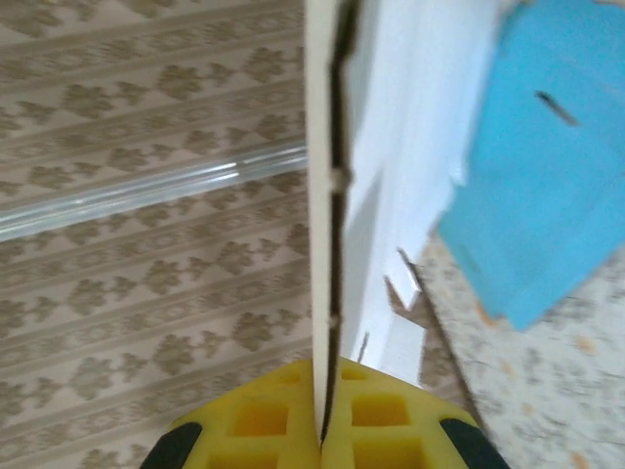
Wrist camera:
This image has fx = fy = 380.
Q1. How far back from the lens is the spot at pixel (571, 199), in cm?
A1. 26

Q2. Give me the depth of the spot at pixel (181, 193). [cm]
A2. 76

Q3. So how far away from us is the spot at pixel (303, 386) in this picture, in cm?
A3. 8

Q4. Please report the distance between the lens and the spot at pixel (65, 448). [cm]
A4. 58

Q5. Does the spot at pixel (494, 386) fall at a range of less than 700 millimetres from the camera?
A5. Yes

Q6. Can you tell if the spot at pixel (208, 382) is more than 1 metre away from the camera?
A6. No

